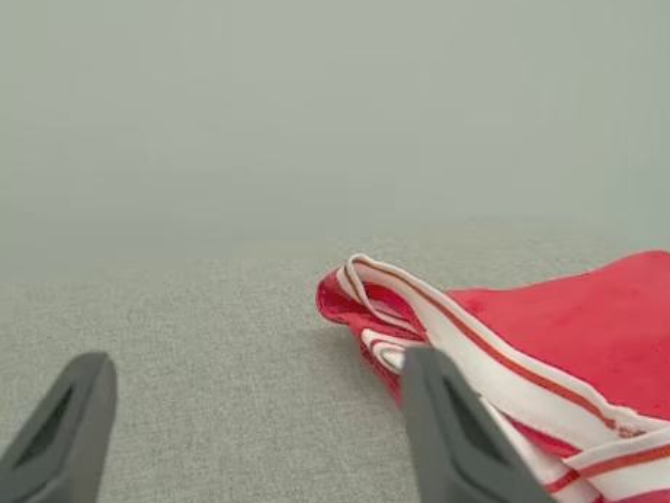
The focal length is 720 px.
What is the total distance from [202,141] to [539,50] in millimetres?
358

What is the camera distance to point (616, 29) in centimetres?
80.5

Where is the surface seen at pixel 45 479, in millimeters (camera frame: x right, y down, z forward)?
(-33, 26, 76)

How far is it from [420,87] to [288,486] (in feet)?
1.894

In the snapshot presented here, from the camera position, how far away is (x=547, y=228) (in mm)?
522

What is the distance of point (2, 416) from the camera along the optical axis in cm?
29.2

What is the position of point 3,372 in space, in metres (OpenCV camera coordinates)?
(-0.158, 0.058, 0.322)

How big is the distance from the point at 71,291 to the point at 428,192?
49.5 centimetres

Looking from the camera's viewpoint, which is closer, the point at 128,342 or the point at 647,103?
the point at 128,342

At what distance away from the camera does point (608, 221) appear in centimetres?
90.2

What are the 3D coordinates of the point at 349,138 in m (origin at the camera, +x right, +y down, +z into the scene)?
(0.013, -0.116, 0.773)

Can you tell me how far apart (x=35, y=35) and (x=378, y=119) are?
0.348 meters

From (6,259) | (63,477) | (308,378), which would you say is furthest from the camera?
(6,259)

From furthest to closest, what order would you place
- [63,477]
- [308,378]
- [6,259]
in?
[6,259]
[308,378]
[63,477]

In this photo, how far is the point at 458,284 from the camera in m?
0.421

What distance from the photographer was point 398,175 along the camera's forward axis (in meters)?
0.805

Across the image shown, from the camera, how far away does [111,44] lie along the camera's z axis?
672 mm

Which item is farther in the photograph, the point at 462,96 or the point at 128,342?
the point at 462,96

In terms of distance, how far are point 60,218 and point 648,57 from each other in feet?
2.110

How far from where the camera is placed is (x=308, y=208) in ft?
2.600

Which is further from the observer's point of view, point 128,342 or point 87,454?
point 128,342

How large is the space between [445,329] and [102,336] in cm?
17.3

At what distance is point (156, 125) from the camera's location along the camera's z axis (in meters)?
0.712
